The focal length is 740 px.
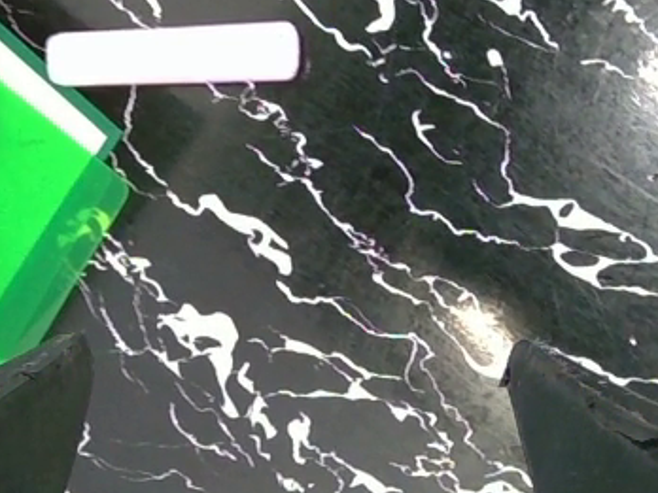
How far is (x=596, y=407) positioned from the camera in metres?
0.109

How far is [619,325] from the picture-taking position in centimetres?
29.1

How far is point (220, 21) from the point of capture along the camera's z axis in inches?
12.71

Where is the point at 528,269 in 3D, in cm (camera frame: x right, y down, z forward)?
(8.0, 0.9, 29.8)

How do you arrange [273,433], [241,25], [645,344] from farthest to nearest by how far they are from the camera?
[273,433], [241,25], [645,344]

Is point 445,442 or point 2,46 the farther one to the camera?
point 2,46

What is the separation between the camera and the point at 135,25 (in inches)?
13.14

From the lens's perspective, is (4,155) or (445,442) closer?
(445,442)

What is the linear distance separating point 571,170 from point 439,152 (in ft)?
0.170

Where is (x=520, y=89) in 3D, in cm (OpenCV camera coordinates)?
(7.5, -6.1, 29.1)

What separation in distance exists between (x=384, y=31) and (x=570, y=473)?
22.3 centimetres

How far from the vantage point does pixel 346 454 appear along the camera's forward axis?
32.8 centimetres

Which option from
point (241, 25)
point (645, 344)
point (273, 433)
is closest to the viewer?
point (645, 344)

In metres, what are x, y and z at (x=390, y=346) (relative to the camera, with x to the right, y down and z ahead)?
(0.026, 0.043, 0.317)

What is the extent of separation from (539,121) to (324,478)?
7.12 inches

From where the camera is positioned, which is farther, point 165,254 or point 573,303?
point 165,254

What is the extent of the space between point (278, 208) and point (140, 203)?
69 mm

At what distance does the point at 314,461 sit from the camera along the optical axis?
33.3cm

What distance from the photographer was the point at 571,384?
4.68 inches

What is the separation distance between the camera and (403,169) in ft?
1.008

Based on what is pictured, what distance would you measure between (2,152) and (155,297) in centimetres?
10.5

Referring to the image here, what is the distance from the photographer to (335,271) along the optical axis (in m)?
0.320

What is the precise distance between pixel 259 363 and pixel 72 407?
0.197 meters
